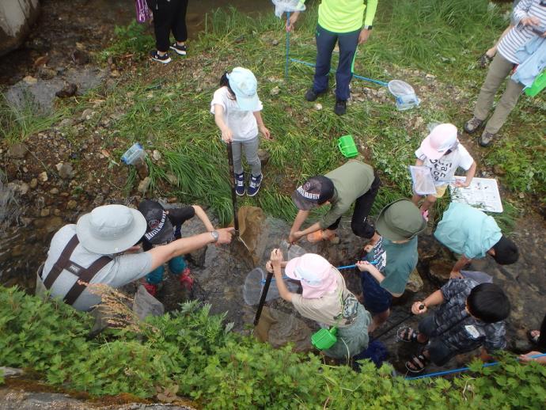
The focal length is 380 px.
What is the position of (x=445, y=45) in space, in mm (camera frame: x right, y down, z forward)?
(2673, -2465, 5867)

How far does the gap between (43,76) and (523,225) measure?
642 cm

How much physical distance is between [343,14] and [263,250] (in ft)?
8.78

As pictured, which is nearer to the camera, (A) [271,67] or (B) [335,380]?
(B) [335,380]

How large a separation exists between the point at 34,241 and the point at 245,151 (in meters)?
2.36

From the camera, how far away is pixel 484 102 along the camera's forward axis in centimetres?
464

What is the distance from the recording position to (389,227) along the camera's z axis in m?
2.87

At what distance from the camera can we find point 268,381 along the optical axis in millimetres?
2086

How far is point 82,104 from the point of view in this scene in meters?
4.83

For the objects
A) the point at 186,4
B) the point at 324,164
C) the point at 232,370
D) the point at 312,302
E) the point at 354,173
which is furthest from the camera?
the point at 186,4

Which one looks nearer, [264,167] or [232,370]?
[232,370]

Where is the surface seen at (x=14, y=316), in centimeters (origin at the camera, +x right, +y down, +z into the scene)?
(-138, 60, 203)

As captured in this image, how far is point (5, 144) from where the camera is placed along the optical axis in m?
4.32

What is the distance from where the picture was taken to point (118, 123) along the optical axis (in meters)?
4.58

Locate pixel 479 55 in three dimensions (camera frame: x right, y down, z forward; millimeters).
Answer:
(3142, -2274, 5785)

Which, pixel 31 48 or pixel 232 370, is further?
pixel 31 48

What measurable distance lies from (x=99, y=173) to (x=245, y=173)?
1.66m

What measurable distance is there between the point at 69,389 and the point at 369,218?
10.5 ft

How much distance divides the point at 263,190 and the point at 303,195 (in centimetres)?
137

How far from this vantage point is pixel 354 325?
2.68 m

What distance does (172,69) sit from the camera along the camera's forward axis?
539 cm

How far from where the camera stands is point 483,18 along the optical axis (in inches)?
245

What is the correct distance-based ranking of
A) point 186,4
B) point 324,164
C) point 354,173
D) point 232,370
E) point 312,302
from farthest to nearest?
point 186,4 > point 324,164 > point 354,173 > point 312,302 > point 232,370
